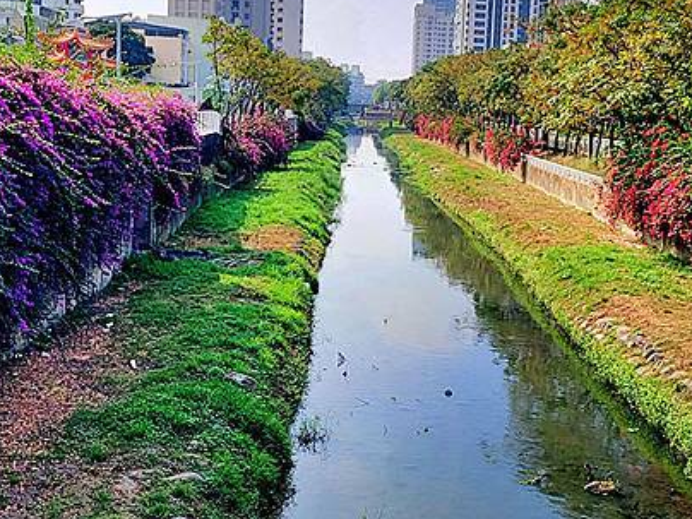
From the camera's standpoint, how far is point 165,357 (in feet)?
36.9

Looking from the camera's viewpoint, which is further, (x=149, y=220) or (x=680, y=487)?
(x=149, y=220)

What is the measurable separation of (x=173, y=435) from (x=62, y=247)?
3.32 meters

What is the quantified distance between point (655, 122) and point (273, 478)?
1472 centimetres

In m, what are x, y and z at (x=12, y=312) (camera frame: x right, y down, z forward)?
(-3.15, 0.50, 9.63)

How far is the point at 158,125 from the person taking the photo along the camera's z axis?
17283mm

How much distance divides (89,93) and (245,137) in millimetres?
19712

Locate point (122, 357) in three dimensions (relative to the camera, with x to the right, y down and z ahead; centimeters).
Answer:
(-248, 108, 1132)

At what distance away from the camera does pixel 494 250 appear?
83.4ft

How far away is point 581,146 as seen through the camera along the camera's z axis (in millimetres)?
36103

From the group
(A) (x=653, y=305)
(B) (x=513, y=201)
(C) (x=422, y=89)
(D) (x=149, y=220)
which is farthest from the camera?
(C) (x=422, y=89)

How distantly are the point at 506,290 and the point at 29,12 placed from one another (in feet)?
34.5

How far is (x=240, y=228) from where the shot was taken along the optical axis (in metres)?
21.9

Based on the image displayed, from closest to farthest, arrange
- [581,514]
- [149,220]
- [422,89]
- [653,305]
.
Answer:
[581,514]
[653,305]
[149,220]
[422,89]

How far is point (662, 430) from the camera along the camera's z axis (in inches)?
452

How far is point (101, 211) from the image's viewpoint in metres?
12.9

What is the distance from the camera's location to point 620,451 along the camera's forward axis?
36.8 feet

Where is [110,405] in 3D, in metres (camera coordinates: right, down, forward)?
(-2.19, 1.35, 9.50)

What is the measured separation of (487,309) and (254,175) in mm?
16616

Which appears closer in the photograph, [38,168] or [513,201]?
[38,168]

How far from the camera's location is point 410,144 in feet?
223

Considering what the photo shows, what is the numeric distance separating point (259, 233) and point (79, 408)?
12145mm

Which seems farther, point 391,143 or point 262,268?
point 391,143
